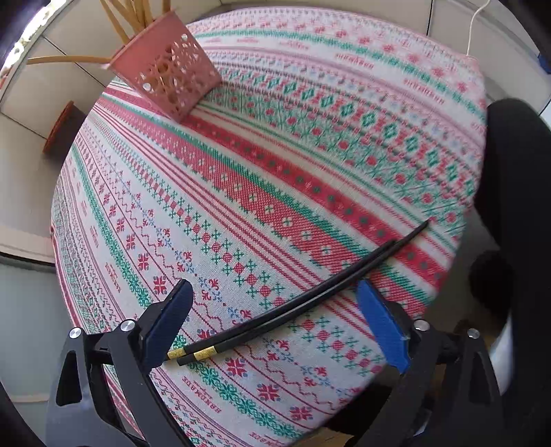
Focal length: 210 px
depth at pixel [303, 269]: 12.3 centimeters
distance camera to pixel [418, 76]: 12.6 centimeters
pixel [303, 269] to pixel [418, 76] straight line: 20.3 centimeters
proximity winner pixel [300, 114] vs pixel [334, 339]: Pixel [334, 339]
